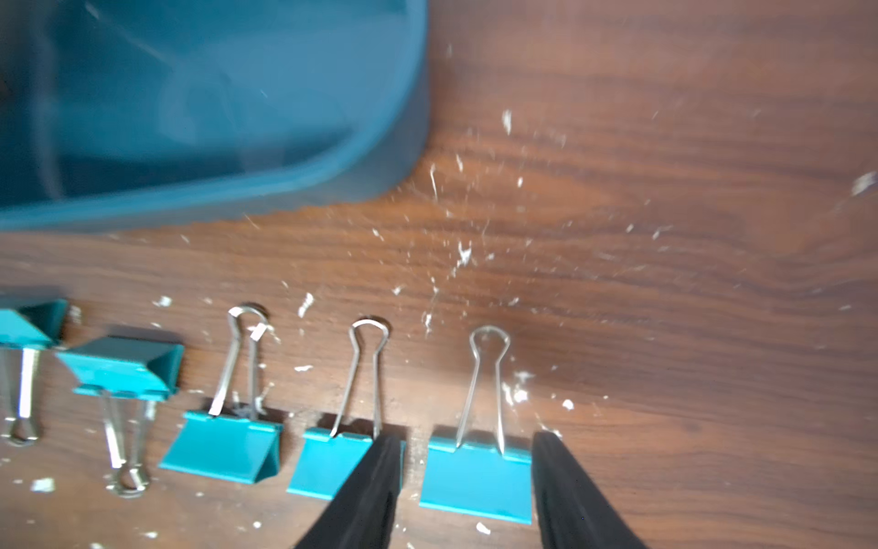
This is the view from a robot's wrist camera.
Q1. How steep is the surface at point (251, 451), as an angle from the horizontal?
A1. 34 deg

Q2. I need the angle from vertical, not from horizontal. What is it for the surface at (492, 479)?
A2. 51 deg

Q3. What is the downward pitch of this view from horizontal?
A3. 83 deg

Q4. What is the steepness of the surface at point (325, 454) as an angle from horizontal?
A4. 38 deg

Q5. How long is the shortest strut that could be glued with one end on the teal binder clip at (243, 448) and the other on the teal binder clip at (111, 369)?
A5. 1.3 centimetres

